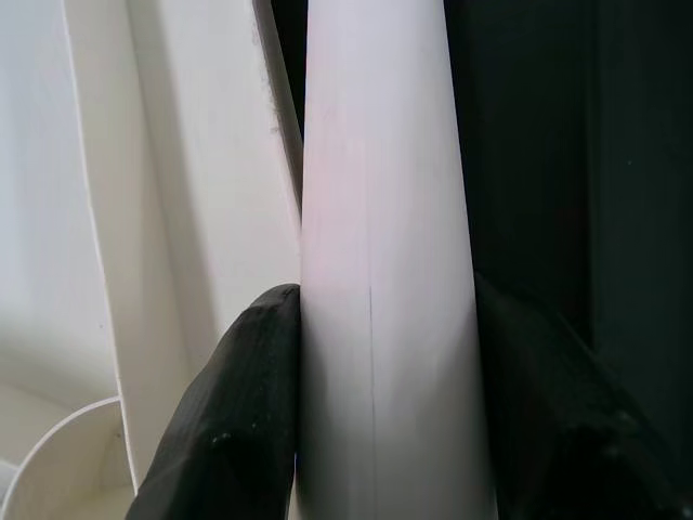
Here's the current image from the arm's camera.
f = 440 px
- Does the point at (349, 109) sit beyond the 200 mm mark from the camera?
[A] No
[B] Yes
- [A] No
- I want to know how far the point at (301, 456) is from the point at (511, 345).
[A] 20 mm
[B] 40 mm
- [B] 40 mm
- what is distance of the point at (361, 16) to the camera
[A] 27 mm
[B] 84 mm
[C] 48 mm
[D] 150 mm
- [B] 84 mm
- How far off is the point at (339, 156) from the point at (329, 354)?
- 35 mm
- Depth reading at the point at (339, 156)?
[A] 78 mm
[B] 464 mm
[C] 256 mm
[D] 141 mm
- [A] 78 mm
- In the actual world, the point at (402, 423) is how far from the point at (361, 16)?
[A] 74 mm
[B] 138 mm
- [A] 74 mm
